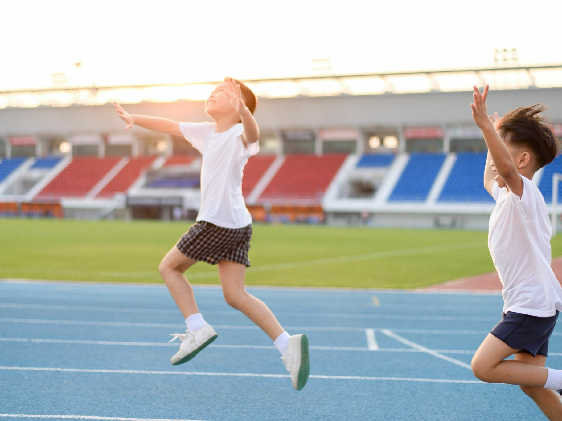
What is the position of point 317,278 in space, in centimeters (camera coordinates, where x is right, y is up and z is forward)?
(77, -141, 1178)

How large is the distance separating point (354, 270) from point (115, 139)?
141ft

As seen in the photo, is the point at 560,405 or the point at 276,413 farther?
the point at 276,413

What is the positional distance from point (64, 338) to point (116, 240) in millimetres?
16104

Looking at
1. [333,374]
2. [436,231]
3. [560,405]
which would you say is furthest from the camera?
[436,231]

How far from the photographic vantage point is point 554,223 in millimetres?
27906

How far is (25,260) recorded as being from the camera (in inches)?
550

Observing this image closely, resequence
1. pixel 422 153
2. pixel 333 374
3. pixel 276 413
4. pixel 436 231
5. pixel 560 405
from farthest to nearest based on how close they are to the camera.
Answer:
pixel 422 153
pixel 436 231
pixel 333 374
pixel 276 413
pixel 560 405

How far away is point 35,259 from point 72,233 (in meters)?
10.4

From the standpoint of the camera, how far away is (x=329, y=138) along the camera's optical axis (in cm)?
4671

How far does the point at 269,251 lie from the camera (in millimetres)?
17636

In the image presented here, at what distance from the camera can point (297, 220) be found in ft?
131

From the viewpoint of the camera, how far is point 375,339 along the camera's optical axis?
5.90m

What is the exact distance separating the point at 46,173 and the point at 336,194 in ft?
87.2

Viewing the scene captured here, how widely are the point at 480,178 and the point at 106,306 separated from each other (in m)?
33.4

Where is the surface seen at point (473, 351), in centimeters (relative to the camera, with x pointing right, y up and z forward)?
(184, -134, 535)

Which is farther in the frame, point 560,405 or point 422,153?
point 422,153

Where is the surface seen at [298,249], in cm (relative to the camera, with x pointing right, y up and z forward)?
(57, -127, 1835)

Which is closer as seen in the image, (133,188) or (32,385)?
(32,385)

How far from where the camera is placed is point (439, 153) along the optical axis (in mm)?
43377

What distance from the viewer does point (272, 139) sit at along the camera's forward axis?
161 ft

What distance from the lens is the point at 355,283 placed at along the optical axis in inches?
440

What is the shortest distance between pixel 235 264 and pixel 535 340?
5.93 feet
